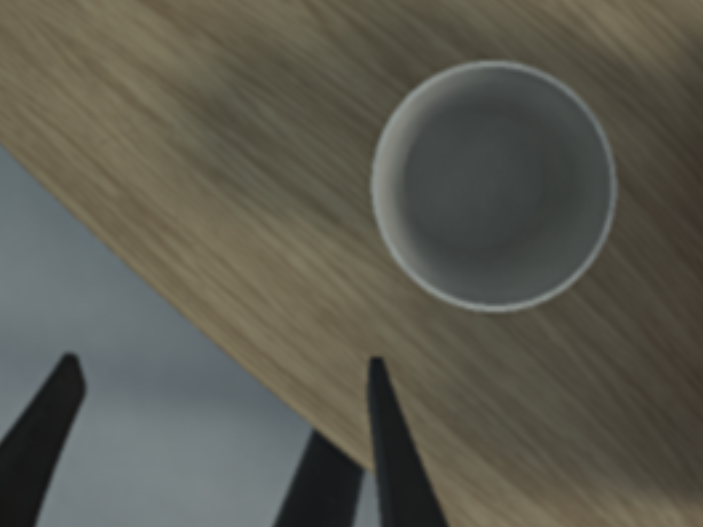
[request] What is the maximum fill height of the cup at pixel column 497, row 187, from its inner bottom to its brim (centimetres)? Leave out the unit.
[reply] 6.4
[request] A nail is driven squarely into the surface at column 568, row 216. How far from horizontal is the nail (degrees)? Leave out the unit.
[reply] 6
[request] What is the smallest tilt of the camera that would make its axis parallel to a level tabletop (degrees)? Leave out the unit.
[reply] 78
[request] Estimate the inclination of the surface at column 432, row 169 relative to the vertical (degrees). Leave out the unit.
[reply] 90
